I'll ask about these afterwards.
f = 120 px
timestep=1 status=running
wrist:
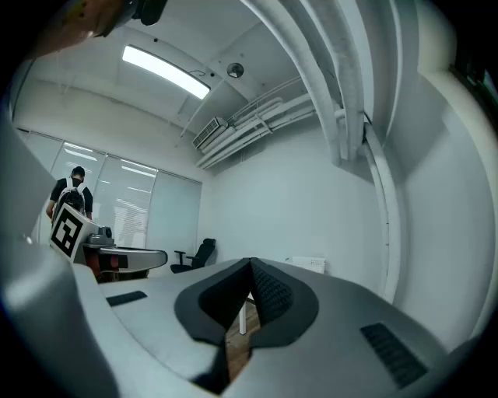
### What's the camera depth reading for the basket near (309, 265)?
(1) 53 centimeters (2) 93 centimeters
2

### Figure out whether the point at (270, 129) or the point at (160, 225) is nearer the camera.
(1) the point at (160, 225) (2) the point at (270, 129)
2

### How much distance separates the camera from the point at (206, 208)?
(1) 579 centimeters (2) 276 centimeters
2

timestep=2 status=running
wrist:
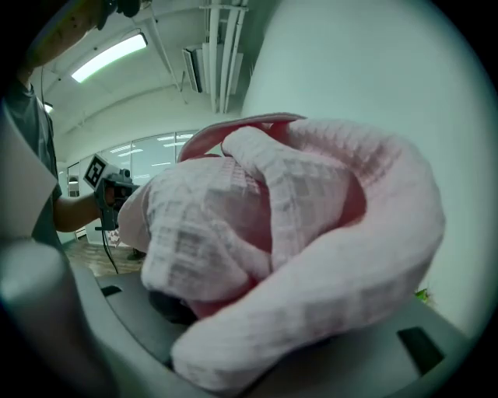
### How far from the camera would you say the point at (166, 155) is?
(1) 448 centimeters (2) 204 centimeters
2

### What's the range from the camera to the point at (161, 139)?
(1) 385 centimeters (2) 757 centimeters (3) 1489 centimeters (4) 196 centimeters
4

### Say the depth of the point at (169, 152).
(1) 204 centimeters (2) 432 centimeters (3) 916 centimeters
1

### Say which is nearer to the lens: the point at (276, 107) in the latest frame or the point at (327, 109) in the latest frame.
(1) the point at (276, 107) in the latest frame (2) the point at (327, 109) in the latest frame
2

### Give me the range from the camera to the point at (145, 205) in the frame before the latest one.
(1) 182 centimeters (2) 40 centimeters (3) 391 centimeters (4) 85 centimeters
1

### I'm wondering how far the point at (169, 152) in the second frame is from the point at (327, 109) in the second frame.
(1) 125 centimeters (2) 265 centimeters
2

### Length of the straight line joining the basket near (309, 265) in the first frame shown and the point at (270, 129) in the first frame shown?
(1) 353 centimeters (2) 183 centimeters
2

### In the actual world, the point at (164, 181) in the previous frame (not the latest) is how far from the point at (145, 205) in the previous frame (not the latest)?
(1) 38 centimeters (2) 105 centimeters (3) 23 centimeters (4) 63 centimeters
4

